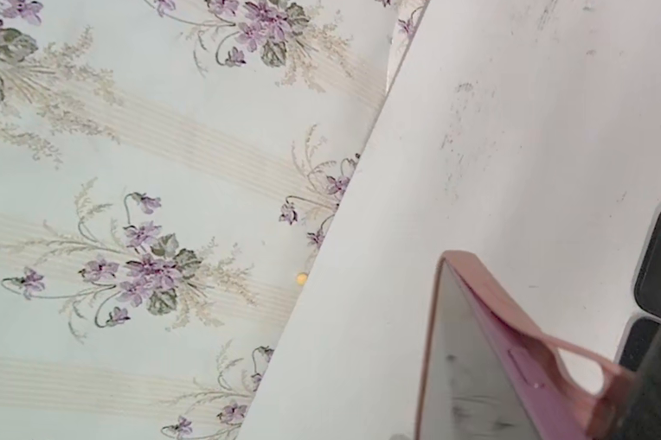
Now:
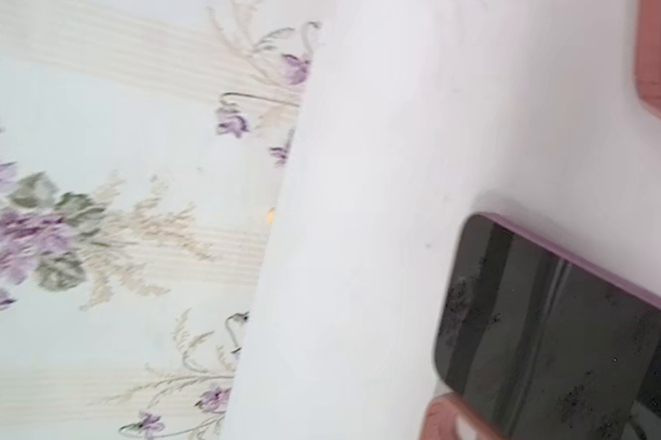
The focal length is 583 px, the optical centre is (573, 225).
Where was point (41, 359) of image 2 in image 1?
[130, 364]
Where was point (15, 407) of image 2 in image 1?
[103, 399]
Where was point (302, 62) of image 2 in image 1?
[337, 181]
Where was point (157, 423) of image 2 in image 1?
[188, 427]
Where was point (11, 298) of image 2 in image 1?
[128, 316]
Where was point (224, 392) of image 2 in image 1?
[239, 407]
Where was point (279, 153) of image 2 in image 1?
[312, 236]
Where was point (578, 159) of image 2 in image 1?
[523, 227]
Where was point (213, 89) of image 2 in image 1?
[283, 193]
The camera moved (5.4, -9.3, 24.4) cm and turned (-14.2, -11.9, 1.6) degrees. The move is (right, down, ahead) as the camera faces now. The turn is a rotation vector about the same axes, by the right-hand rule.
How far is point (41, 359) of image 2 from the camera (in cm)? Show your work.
Match in image 1: (130, 364)
Lens distortion: small, but non-square pixels can throw off triangulation
Depth: about 36.3 cm
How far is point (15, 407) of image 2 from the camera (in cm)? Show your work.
Match in image 1: (103, 399)
Lens distortion: small, but non-square pixels can throw off triangulation
Depth: about 36.5 cm
